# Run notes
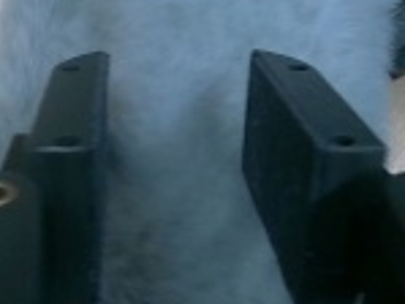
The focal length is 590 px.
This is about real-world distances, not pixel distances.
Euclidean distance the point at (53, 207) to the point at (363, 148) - 41 millimetres
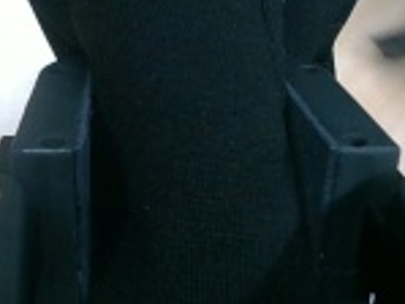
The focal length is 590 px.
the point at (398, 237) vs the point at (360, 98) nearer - The point at (398, 237)
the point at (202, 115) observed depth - 94 millimetres
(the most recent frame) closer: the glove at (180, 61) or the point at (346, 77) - The glove at (180, 61)
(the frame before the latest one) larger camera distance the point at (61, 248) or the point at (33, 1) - The point at (33, 1)
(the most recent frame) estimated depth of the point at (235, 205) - 94 millimetres
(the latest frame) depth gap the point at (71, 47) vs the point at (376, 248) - 26 millimetres
